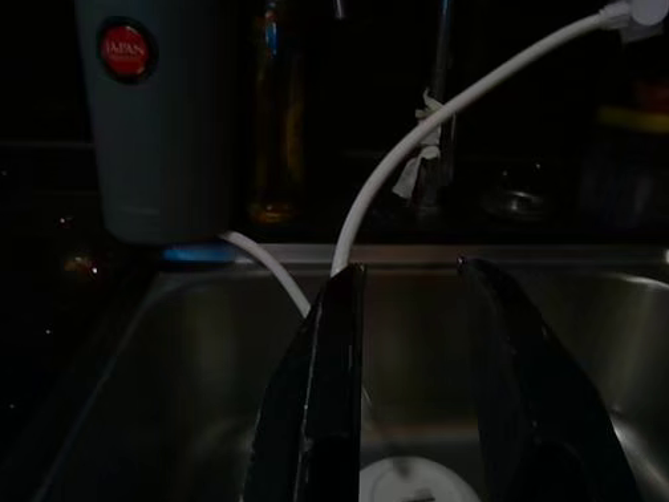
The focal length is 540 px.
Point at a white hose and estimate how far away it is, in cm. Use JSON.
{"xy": [236, 239], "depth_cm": 49.9}
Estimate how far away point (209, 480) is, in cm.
47.5
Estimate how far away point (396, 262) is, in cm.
51.6
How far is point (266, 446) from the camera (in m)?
0.063
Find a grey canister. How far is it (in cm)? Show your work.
Location: (149, 1)
Edge pixels: (87, 89), (231, 69)
Apparent span = √((231 − 87)² + (89 − 69)²) = 145 px
Real span ≈ 11.3 cm
Depth = focal length × real span ÷ apparent span = 540 × 11.3 ÷ 145 = 42.1 cm
